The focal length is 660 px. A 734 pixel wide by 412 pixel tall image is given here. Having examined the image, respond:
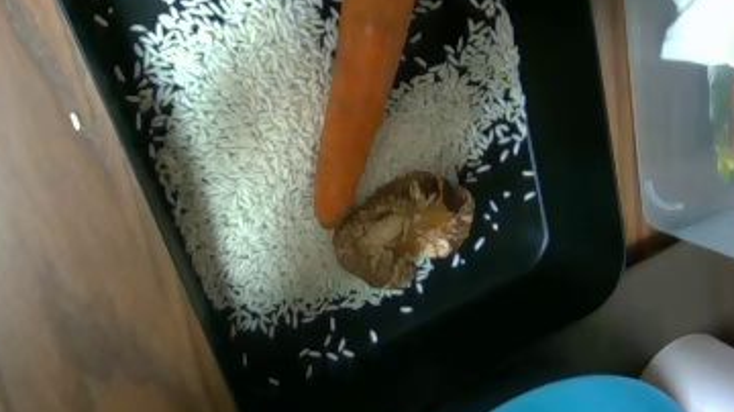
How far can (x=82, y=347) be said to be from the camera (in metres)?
0.258

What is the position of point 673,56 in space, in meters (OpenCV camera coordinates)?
(0.138, -0.068, 0.330)

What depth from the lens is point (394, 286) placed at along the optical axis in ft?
0.959

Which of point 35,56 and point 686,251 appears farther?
point 686,251

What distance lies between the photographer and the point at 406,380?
310mm

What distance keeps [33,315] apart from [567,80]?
0.244m

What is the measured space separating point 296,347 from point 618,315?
0.188 metres

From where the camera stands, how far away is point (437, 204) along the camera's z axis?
285 millimetres

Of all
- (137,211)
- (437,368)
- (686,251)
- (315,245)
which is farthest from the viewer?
(686,251)

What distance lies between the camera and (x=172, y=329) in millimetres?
273

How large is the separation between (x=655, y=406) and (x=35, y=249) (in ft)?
1.013

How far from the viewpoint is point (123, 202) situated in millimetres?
252

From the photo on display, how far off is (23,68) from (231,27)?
7.8cm

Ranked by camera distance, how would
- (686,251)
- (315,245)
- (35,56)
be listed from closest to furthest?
1. (35,56)
2. (315,245)
3. (686,251)

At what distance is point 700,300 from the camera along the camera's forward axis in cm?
40.8

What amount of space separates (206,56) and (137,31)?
27mm

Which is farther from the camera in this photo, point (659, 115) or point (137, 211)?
point (659, 115)

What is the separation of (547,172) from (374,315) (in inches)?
4.19

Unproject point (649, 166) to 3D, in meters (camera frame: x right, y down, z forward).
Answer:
(0.140, -0.019, 0.359)

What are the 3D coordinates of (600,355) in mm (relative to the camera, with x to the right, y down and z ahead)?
(128, 84, 384)

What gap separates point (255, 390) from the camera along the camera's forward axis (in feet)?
0.964

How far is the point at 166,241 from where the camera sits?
0.805ft

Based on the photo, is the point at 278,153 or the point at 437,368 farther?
the point at 437,368
